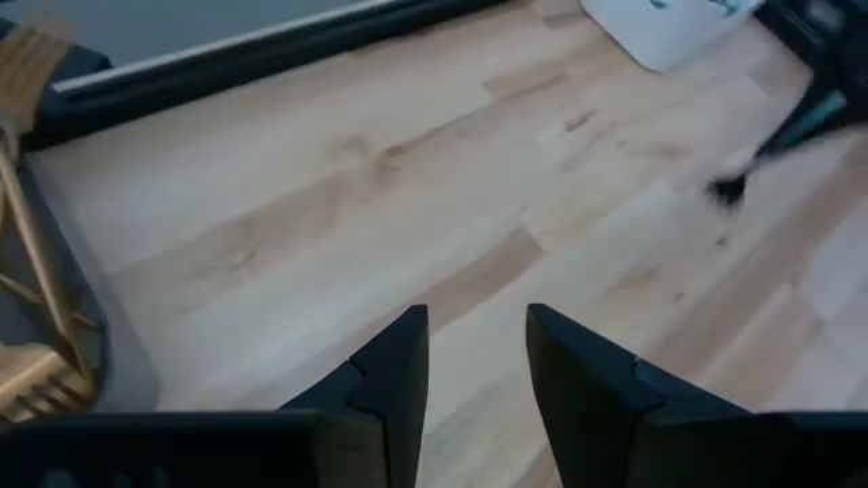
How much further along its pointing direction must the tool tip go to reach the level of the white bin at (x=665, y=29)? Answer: around 35.2 centimeters
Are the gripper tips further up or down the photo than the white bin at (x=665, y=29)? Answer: down
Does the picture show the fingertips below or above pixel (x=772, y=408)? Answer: above
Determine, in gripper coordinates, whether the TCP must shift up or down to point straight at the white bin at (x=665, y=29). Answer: up
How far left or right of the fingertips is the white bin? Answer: 19.9 centimeters to the right
